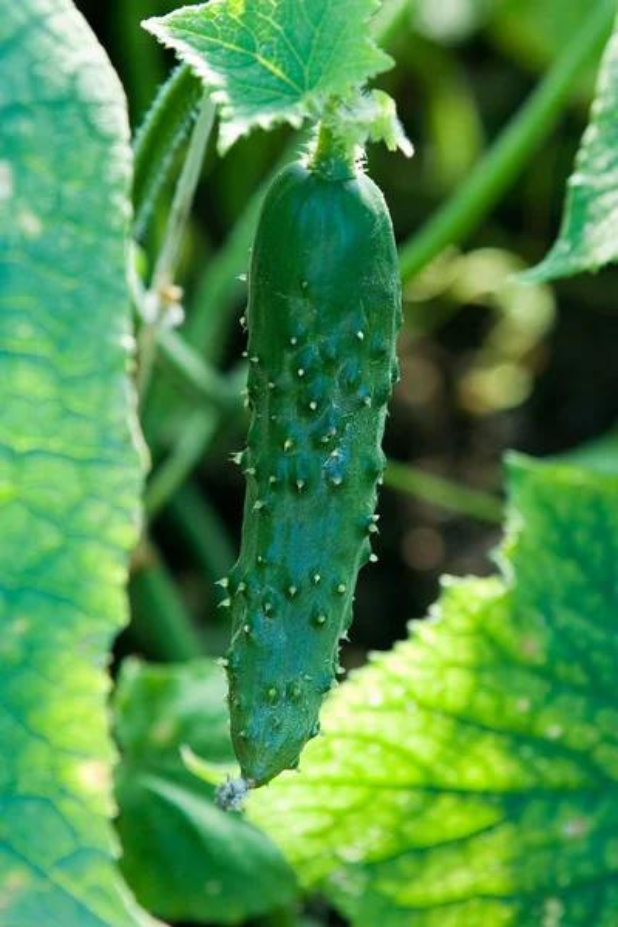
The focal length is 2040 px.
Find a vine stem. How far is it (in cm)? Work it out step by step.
Pixel: (173, 246)
Edges: (139, 397), (207, 98)
Span in the image = √((207 - 139)² + (397 - 98)²) = 307 px
Physical span ≈ 7.2 cm
Depth = focal length × physical span / span in the image = 2040 × 7.2 / 307 = 47.8 cm
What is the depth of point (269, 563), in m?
0.387
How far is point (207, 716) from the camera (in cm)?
55.0
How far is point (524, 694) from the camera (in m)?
0.497
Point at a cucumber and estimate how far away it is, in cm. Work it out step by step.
Pixel: (306, 450)
Edges: (269, 779), (339, 176)
Span in the image = √((339 - 269)² + (779 - 176)²) = 607 px
Physical span ≈ 11.4 cm
Depth = focal length × physical span / span in the image = 2040 × 11.4 / 607 = 38.3 cm
